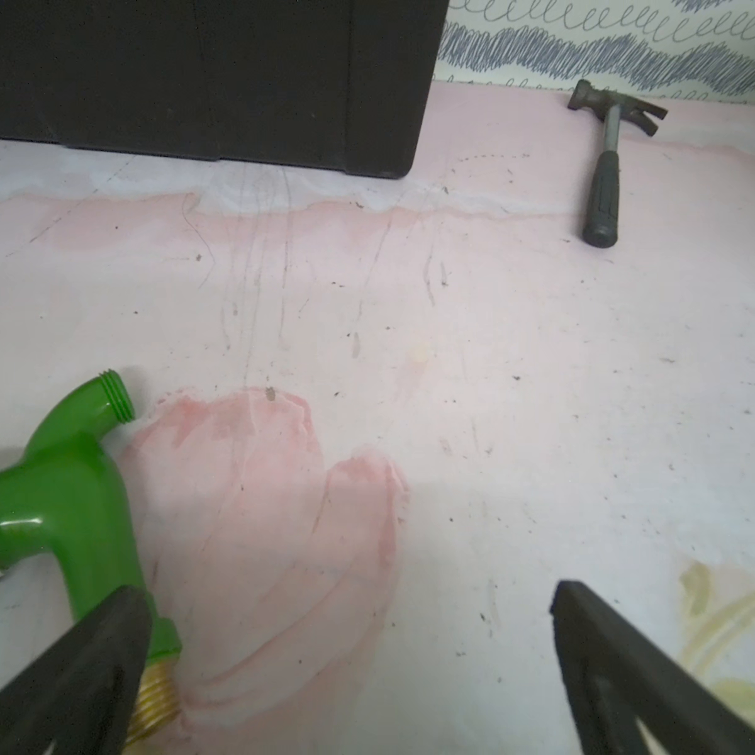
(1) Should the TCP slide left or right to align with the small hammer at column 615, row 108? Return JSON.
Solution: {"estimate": "right"}
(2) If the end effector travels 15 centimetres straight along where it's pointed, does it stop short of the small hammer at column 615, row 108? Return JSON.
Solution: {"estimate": true}
